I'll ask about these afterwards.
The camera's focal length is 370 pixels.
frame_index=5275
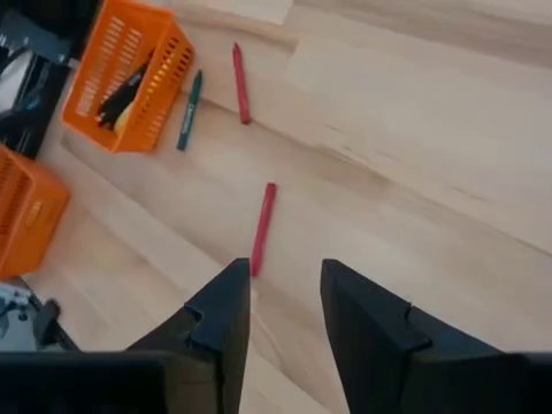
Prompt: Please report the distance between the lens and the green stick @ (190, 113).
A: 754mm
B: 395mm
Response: B

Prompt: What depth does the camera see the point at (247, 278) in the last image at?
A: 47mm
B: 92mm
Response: B

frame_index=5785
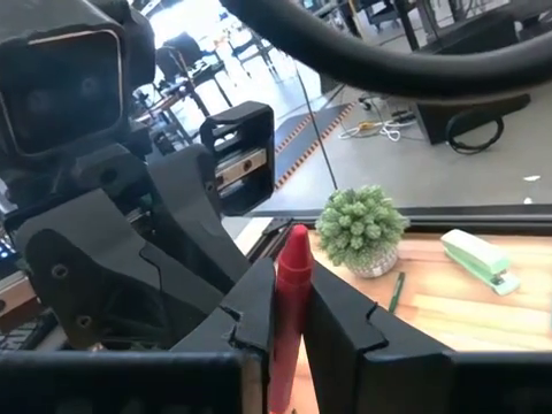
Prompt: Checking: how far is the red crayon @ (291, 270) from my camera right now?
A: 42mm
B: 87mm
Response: B

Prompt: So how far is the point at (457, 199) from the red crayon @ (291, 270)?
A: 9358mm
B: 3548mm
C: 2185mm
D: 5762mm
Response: C

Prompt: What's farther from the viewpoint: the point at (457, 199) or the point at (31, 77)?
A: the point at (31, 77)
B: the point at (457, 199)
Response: B

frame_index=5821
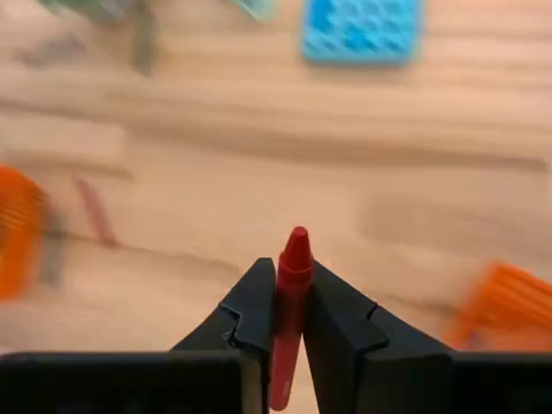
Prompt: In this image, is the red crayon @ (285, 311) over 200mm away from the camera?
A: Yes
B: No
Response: B

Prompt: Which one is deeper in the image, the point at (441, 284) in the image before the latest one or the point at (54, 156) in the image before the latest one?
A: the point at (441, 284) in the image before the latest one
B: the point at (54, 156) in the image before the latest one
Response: A

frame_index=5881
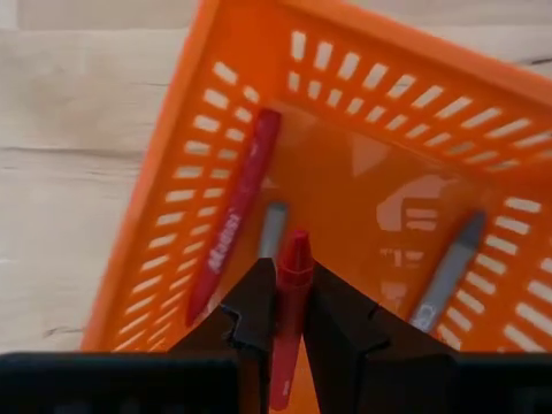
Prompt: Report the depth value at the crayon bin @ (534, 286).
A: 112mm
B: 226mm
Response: A

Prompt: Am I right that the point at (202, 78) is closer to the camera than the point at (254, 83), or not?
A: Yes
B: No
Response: A

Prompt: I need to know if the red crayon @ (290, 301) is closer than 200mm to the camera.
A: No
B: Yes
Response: B

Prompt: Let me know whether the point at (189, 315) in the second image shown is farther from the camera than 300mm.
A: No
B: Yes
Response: A

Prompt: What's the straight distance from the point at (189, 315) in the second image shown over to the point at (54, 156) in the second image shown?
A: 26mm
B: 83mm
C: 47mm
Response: B

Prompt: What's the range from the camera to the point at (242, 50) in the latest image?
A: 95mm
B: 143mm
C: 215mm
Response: A

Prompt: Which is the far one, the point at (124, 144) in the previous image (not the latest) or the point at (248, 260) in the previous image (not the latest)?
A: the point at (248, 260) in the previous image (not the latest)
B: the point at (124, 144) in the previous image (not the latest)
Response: B

